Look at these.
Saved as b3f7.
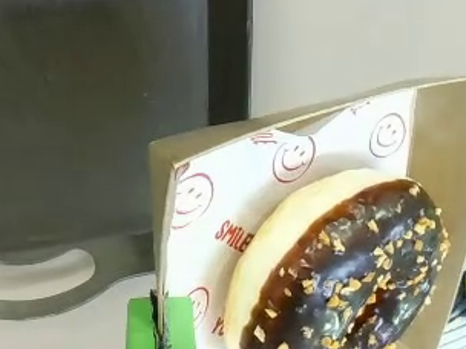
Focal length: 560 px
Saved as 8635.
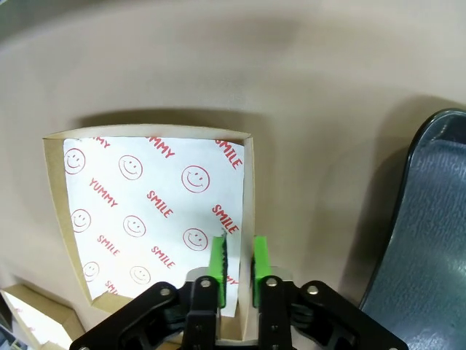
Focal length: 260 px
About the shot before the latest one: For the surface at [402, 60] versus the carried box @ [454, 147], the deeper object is the surface at [402, 60].
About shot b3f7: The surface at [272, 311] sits 160 millimeters from the camera.
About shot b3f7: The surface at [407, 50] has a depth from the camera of 392 millimeters.
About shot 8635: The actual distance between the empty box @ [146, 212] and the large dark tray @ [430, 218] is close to 187 millimeters.
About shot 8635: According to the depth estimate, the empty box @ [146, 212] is 164 millimeters from the camera.
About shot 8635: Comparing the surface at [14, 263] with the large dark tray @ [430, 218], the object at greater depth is the surface at [14, 263].
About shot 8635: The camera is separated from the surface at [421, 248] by 147 millimeters.
